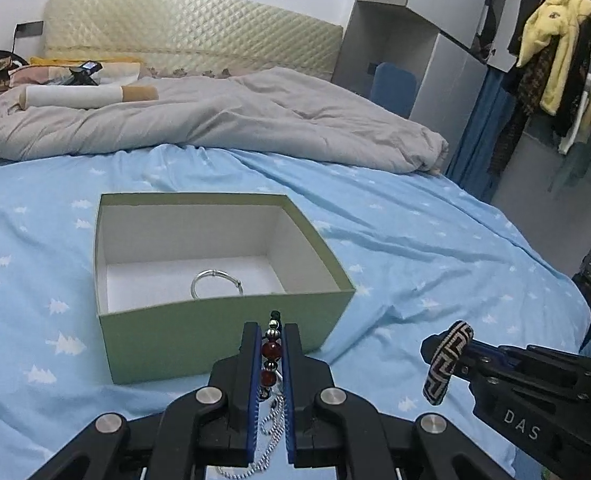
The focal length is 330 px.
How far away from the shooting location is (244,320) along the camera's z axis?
0.28 metres

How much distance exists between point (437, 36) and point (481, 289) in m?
1.83

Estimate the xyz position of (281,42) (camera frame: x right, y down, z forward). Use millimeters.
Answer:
(-65, -1186, 1707)

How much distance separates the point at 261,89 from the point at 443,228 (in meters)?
0.94

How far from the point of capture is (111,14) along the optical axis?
1.19m

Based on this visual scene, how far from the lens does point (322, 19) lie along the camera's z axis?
1.79 m

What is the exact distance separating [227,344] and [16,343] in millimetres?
242

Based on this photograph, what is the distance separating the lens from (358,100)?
1.28 meters

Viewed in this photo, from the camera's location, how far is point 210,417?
7.0 cm

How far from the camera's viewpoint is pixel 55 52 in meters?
1.14

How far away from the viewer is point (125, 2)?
1.19m

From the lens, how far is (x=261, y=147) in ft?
2.71

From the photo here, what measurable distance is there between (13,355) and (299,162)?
2.491 ft

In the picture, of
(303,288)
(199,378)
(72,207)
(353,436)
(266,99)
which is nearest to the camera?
(353,436)

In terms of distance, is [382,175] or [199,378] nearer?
[199,378]

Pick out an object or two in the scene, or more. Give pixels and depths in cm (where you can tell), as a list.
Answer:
- green box (224, 336): 28.4 cm
- silver chain (278, 419)
- silver ring bangle (217, 283)

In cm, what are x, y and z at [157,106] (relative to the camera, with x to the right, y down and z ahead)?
(-34.0, -34.0, 71.9)

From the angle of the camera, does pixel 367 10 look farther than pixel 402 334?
Yes
